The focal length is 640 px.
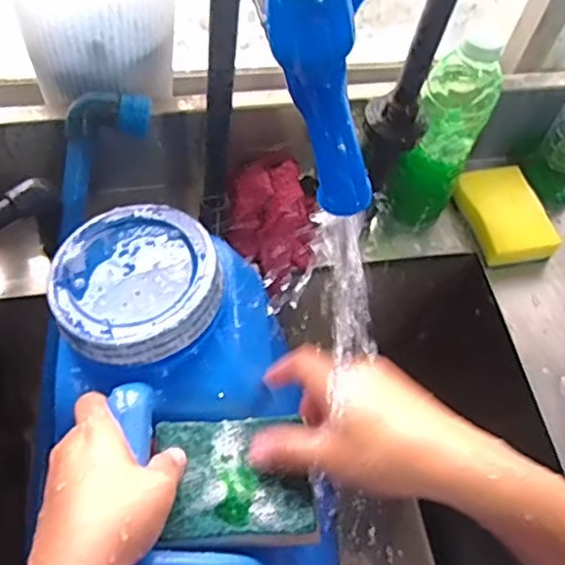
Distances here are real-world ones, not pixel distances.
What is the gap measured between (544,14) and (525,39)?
0.117ft

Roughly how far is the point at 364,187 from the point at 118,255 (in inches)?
9.99

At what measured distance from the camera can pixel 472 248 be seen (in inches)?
26.01

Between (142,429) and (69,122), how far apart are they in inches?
11.17

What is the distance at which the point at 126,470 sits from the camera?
340 mm

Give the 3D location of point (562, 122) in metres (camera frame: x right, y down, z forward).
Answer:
(0.269, -0.155, 0.641)

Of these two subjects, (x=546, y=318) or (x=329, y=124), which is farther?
(x=546, y=318)

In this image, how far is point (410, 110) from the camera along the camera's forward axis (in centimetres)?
52.1

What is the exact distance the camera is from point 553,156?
66.5cm

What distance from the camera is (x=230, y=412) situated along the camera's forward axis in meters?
0.446

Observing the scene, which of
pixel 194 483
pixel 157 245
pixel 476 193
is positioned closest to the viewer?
pixel 194 483

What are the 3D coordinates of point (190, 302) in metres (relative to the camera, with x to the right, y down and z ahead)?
(-0.061, 0.014, 0.423)

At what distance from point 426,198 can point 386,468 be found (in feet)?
1.156

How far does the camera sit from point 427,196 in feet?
2.113

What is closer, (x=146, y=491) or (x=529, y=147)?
(x=146, y=491)

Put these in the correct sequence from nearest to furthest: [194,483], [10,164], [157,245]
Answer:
[194,483], [157,245], [10,164]

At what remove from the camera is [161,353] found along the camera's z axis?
0.420 meters

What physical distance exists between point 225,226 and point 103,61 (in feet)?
0.594

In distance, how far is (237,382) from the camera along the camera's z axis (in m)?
0.451

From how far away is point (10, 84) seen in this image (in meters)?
0.682

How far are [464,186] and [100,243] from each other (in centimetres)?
37.5

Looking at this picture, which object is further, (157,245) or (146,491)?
(157,245)

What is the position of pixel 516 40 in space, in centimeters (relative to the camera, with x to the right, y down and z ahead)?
(25.5, -26.5, 72.4)
